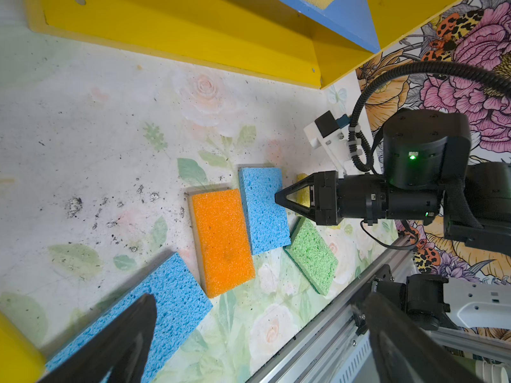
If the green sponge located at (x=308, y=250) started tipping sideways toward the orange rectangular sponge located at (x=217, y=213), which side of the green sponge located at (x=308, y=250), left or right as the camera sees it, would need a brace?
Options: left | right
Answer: left
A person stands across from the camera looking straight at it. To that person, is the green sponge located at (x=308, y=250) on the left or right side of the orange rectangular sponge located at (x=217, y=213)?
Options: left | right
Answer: left
